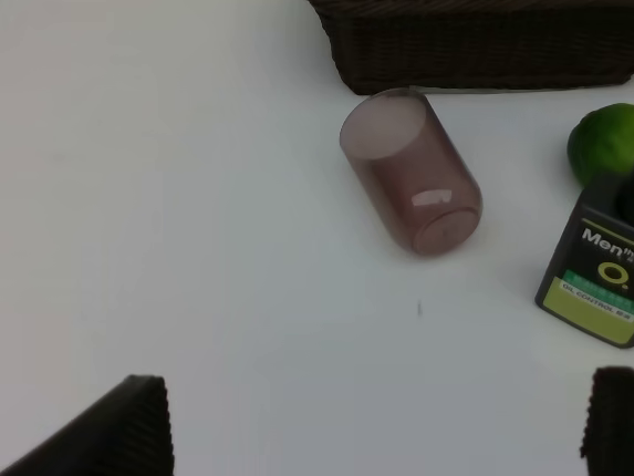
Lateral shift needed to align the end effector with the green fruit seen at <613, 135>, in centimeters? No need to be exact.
Right 16 cm.

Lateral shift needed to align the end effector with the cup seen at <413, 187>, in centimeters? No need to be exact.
Right 3 cm.

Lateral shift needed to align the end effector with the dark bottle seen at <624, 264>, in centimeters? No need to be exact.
Right 13 cm.

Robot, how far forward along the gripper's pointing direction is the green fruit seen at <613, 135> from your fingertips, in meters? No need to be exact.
0.33 m.

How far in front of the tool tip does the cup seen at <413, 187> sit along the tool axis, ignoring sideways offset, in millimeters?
280 mm.

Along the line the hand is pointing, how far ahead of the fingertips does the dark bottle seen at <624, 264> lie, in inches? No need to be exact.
8 in.

